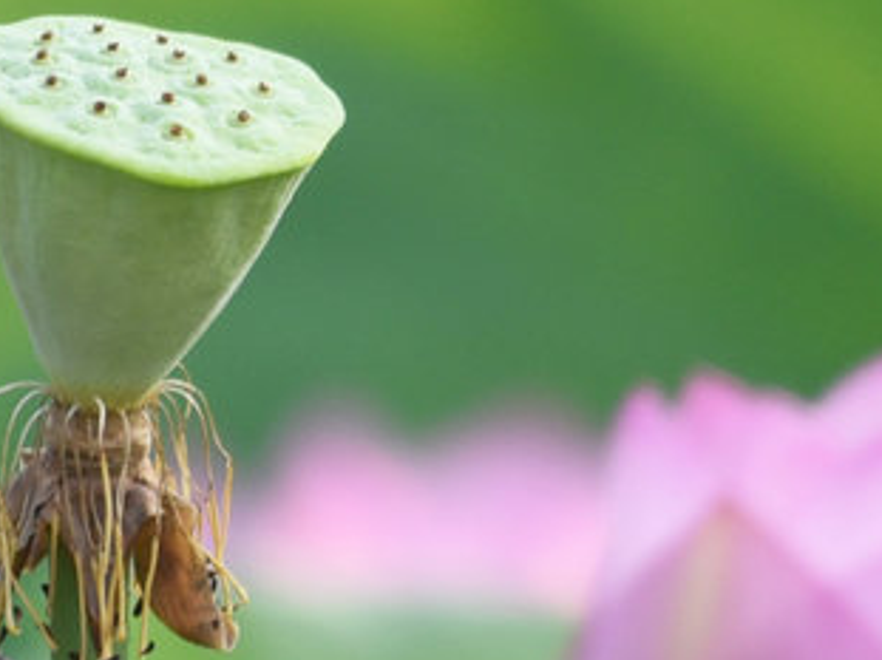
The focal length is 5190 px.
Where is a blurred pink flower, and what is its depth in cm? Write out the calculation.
Pixel: (426, 514)
Edge pixels: (236, 519), (599, 511)
Apparent size = sqrt((599 - 236)^2 + (519 - 511)^2) = 363 px
True size: about 9.2 cm
Distance from the camera = focal length * true size / apparent size = 5190 * 9.2 / 363 = 131.5 cm
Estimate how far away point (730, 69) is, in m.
1.668
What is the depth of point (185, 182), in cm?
50.8
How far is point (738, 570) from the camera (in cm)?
88.3
